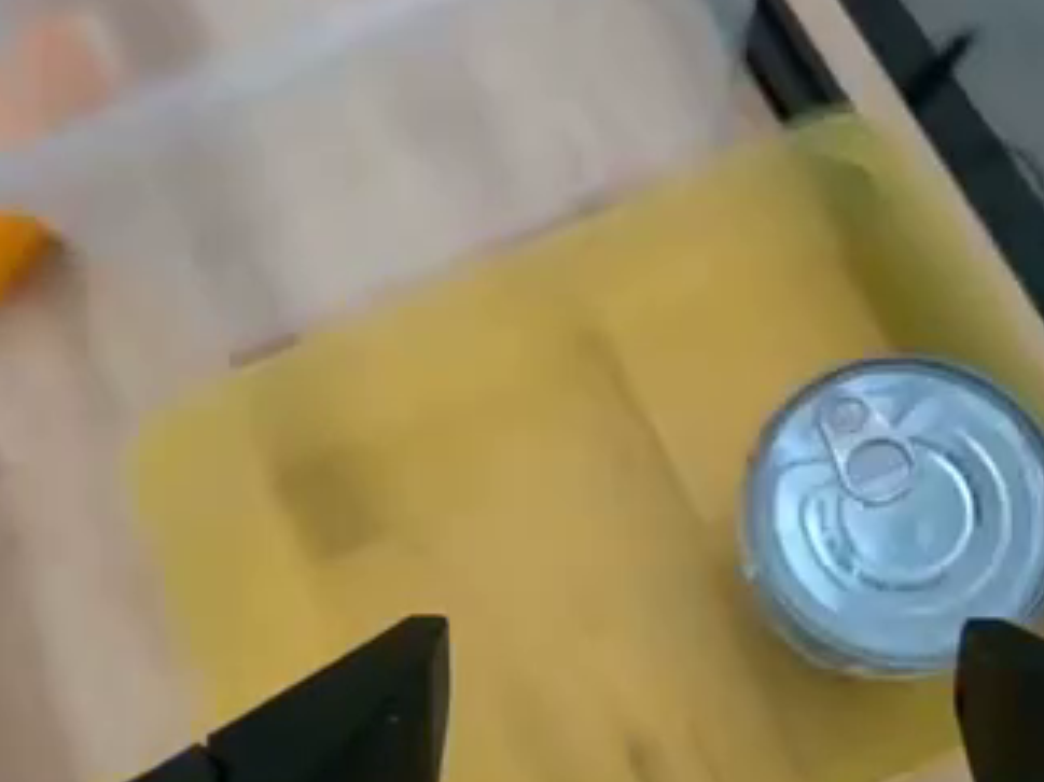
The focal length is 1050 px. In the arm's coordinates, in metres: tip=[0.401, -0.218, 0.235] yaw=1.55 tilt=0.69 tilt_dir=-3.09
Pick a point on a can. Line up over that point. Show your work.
Can: at (903, 518)
Spot straight below the gripper: (683, 780)
Error right in the image ≈ 0.060 m
Error up in the image ≈ 0.065 m
Image right, in the arm's axes = (cos(yaw), sin(yaw)) = (cos(1.55), sin(1.55)) = (0.021, 1.000)
Image up, in the arm's axes = (-sin(yaw), cos(yaw)) = (-1.000, 0.021)
Move = error right × image right + error up × image up = 0.060 × (0.021, 1.000) + 0.065 × (-1.000, 0.021) = (-0.064, 0.061) m
Goal = tip + move = (0.401, -0.218) + (-0.064, 0.061) = (0.337, -0.157) m
Distance to move = √((-0.064)² + 0.061²) = 0.088 m
Lined up before moving (within 0.02 m)? 0.088 ≥ 0.02, so no
